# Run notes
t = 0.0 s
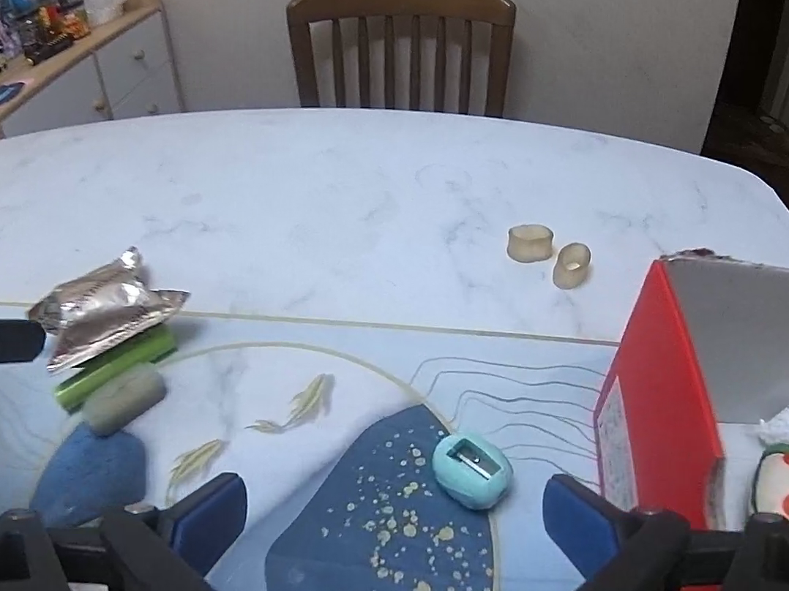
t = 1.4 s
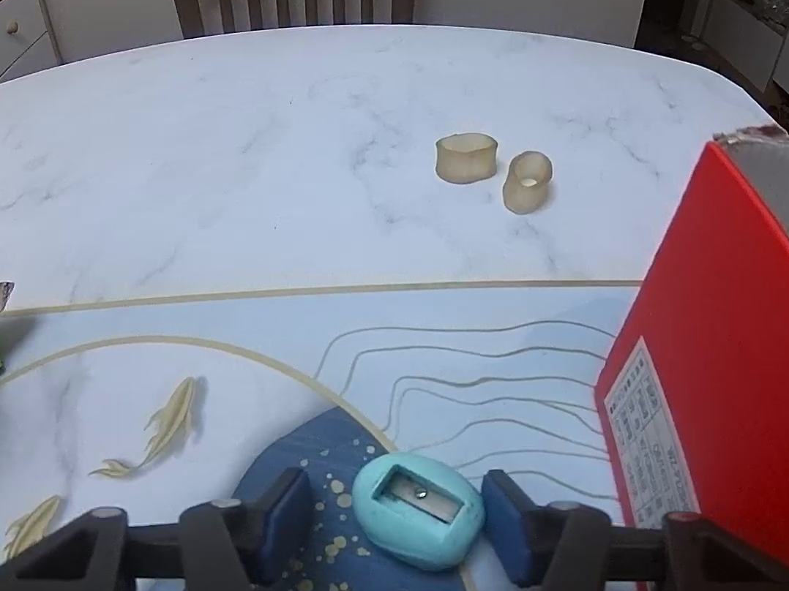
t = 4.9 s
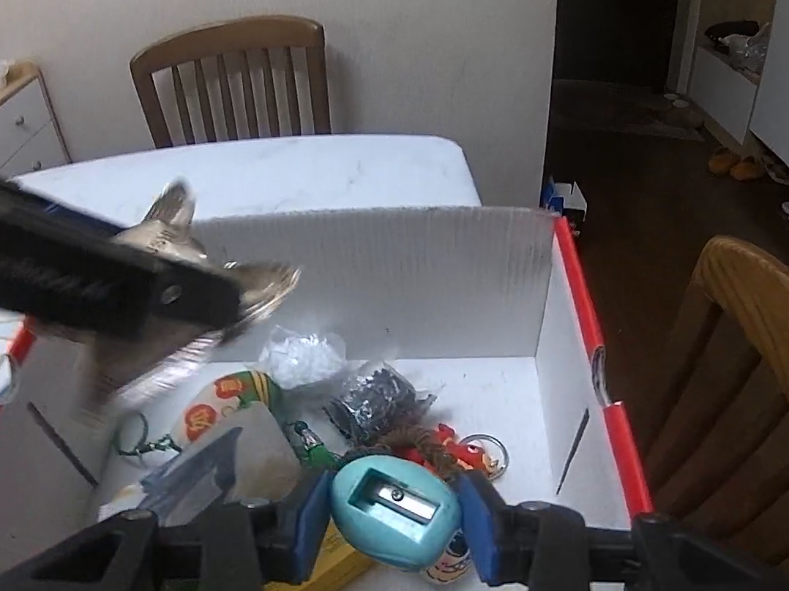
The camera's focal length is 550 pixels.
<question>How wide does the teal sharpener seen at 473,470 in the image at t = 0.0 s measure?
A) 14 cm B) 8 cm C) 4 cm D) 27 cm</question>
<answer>C)</answer>
